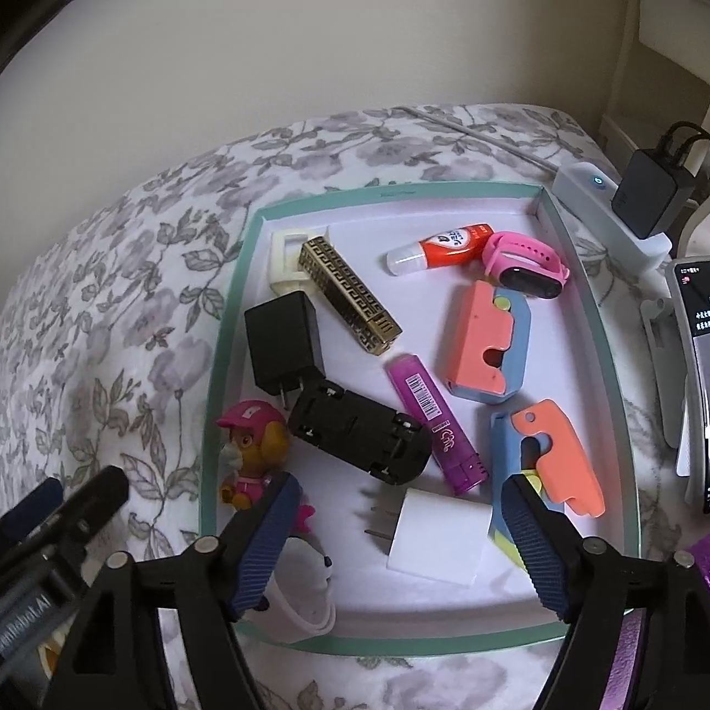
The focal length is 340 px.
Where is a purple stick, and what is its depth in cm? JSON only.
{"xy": [435, 428], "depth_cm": 17.3}
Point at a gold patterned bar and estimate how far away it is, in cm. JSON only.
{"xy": [350, 296], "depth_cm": 18.4}
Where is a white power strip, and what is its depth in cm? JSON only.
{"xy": [600, 214], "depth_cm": 21.0}
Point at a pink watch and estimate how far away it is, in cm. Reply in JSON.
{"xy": [528, 266], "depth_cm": 17.6}
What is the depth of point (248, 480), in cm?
16.0
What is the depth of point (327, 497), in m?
0.177
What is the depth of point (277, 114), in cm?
32.3
